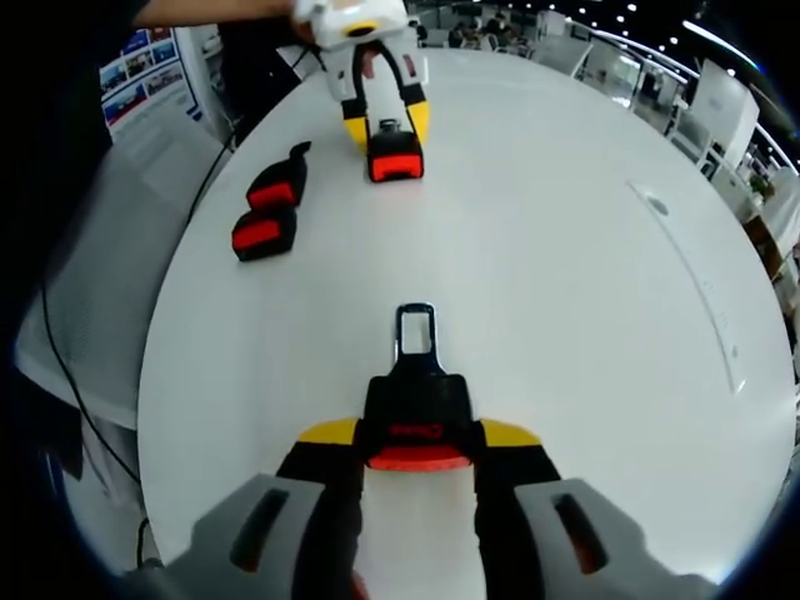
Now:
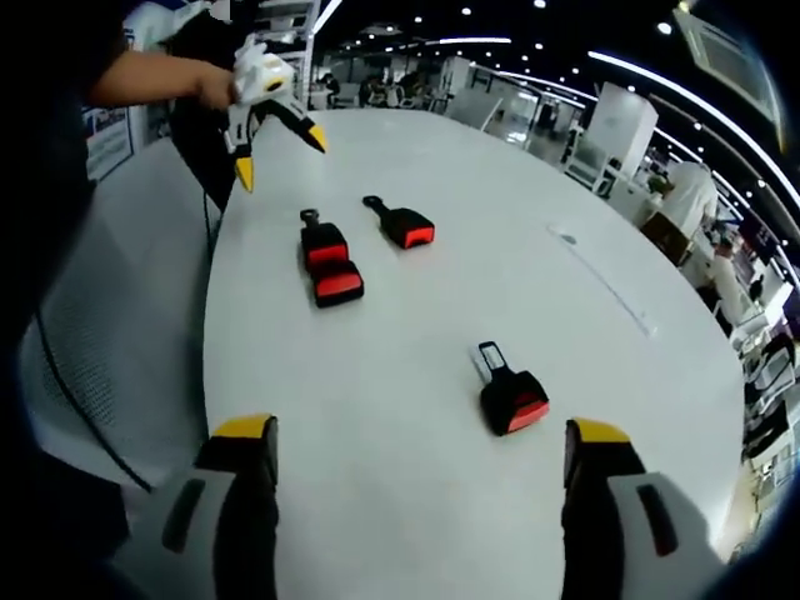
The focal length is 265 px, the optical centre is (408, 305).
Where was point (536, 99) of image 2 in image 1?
[639, 65]
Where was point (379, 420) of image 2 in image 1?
[239, 420]
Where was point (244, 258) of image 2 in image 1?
[221, 200]
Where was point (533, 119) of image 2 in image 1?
[636, 86]
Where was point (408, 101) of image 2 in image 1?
[502, 50]
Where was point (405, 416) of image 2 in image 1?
[265, 429]
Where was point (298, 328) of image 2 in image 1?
[219, 283]
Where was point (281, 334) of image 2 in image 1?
[206, 288]
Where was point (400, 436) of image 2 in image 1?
[251, 450]
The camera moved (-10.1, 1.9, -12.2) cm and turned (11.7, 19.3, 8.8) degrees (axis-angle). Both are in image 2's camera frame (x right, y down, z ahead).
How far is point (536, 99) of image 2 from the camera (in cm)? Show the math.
Same point in image 1: (639, 65)
Lens distortion: too large to triangulate
Depth by eye ≈ 310.7 cm
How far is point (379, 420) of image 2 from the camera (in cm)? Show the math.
Same point in image 1: (239, 420)
Lens distortion: too large to triangulate
Depth by eye ≈ 19.2 cm
